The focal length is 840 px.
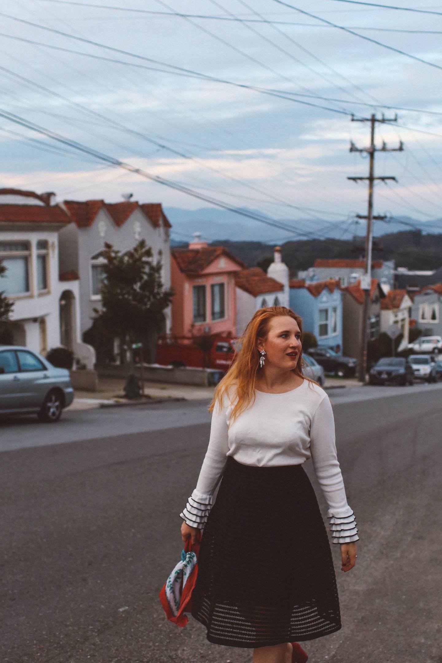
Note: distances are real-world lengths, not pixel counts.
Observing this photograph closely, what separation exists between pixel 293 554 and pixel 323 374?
32.0m

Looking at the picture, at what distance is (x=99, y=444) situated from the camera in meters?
12.8

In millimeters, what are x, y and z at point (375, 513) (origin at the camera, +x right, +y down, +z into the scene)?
(1566, 1843, 8485)

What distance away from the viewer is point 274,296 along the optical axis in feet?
174

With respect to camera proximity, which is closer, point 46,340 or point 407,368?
point 46,340

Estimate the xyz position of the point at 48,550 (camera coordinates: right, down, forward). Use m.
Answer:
(-1.35, 1.72, 6.65)

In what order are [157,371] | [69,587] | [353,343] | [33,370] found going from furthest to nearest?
1. [353,343]
2. [157,371]
3. [33,370]
4. [69,587]

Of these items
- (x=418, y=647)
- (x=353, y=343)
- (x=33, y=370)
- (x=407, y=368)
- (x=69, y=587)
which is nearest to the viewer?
(x=418, y=647)

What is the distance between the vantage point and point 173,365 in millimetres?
36743

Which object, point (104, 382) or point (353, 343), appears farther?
point (353, 343)

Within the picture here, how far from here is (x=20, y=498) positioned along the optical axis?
8.51 m

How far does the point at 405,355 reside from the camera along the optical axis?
7422cm

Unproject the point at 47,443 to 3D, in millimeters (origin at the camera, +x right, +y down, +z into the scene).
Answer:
(-2638, 1699, 12931)

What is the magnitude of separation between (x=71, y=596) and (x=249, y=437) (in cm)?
258

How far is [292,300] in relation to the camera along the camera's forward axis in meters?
60.8

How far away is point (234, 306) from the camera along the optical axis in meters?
47.7

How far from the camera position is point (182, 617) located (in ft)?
12.8

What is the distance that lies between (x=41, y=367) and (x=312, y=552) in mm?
13518

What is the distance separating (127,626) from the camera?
510 centimetres

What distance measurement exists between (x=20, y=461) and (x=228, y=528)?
7604mm

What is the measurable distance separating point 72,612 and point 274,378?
248 cm

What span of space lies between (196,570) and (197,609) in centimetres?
17

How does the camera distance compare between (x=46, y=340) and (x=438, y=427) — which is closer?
(x=438, y=427)
